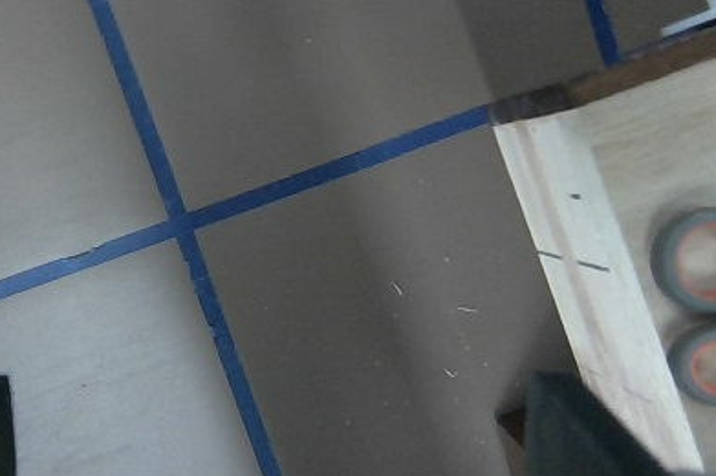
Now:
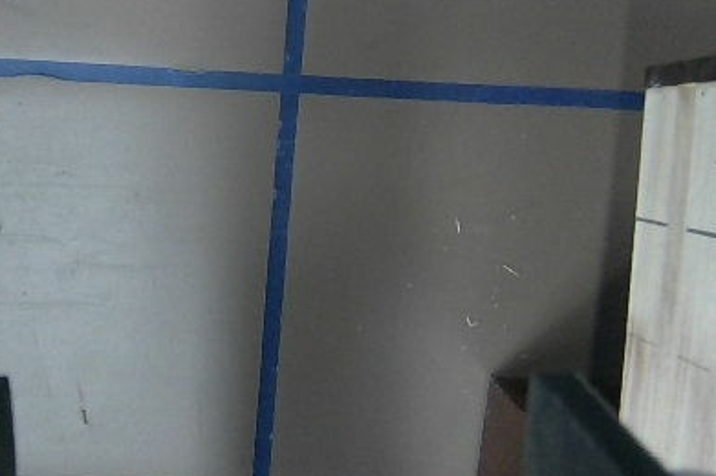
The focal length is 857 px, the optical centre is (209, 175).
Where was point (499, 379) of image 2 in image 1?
[501, 418]
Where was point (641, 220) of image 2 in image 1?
[542, 253]
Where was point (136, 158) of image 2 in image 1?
[67, 352]
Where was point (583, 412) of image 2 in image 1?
on the gripper
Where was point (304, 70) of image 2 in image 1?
[188, 207]
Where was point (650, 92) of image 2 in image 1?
[497, 129]
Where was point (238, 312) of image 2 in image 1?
[226, 454]
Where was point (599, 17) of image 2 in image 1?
[444, 42]
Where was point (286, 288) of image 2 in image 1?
[261, 413]
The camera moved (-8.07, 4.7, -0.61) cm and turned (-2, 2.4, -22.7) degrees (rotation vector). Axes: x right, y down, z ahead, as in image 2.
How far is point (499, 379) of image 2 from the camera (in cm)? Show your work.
Match in image 1: (501, 418)
Lens distortion: small
With the camera's turn undone = (501, 418) rotated by (2, -2.4, 22.7) degrees = (352, 469)
Disparity in x = 352 − 499 = -147 px
Pixels from centre = 352 − 209 = 143 px
Depth = (focal length × move right − pixels from centre × move ahead) / disparity = (857 × (-8.07) − 143 × (-0.61)) / (-147) = (-6915.99 − (-87.23)) / (-147) = -6828.76 / (-147) = 46.5 cm
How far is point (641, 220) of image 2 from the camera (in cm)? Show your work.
Match in image 1: (542, 253)
Lens distortion: small
With the camera's turn undone = (542, 253) rotated by (2, -2.4, 22.7) degrees = (452, 336)
Disparity in x = 452 − 641 = -189 px
Pixels from centre = 452 − 209 = 243 px
Depth = (focal length × move right − pixels from centre × move ahead) / disparity = (857 × (-8.07) − 243 × (-0.61)) / (-189) = (-6915.99 − (-148.23)) / (-189) = -6767.76 / (-189) = 35.8 cm
